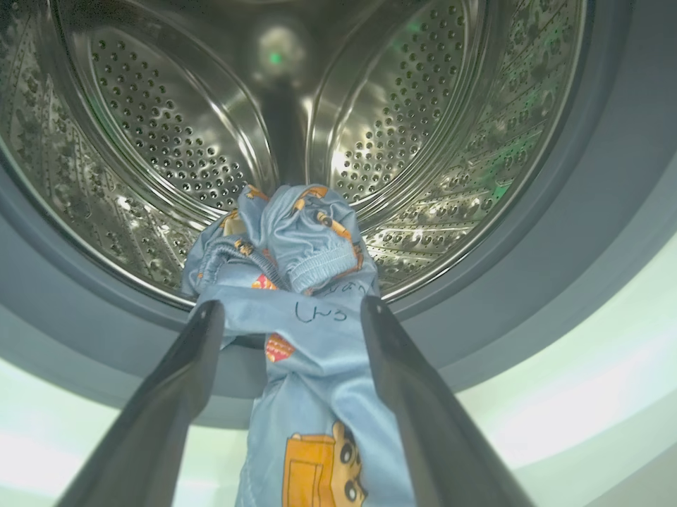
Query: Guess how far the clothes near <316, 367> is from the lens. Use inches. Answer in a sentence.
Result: In this image, the depth of the clothes near <316, 367> is roughly 6.7 in.
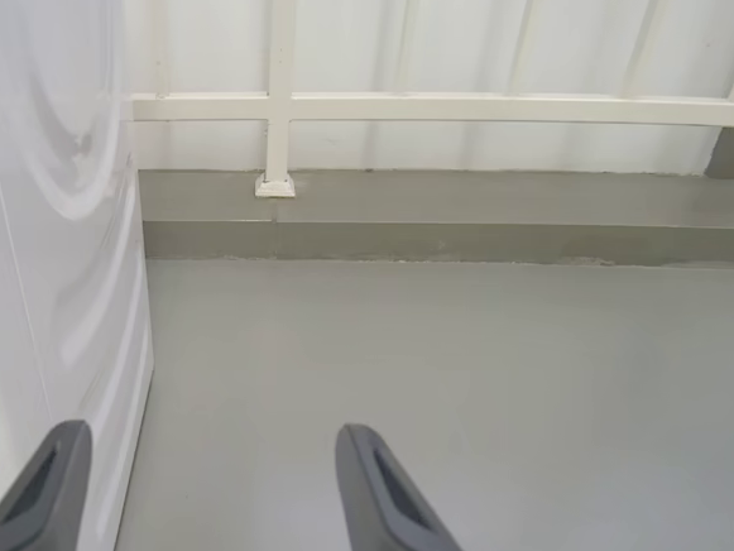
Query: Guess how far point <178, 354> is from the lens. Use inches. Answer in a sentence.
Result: In this image, the depth of point <178, 354> is roughly 30.6 in.
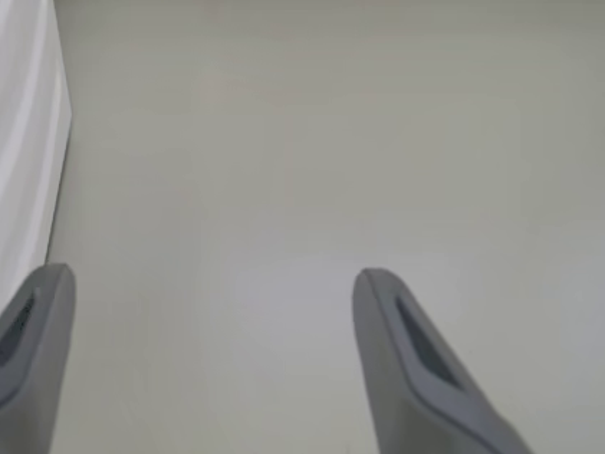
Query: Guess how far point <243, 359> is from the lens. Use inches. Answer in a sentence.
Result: In this image, the depth of point <243, 359> is roughly 21.5 in.
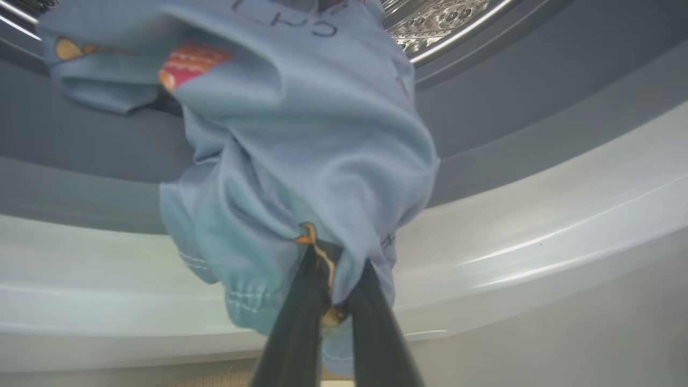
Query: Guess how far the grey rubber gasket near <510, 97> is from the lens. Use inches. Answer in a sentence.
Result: In this image, the depth of the grey rubber gasket near <510, 97> is roughly 3.8 in.
